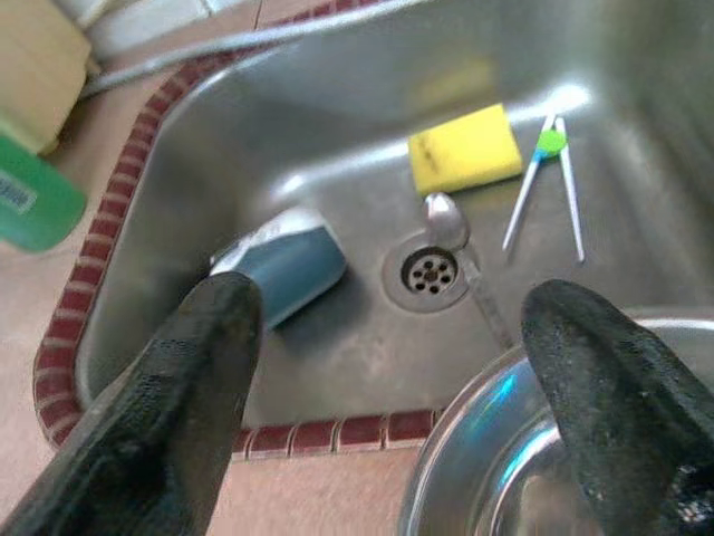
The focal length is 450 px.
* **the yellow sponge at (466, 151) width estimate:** 9 centimeters.
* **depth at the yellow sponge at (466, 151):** 40 centimeters.
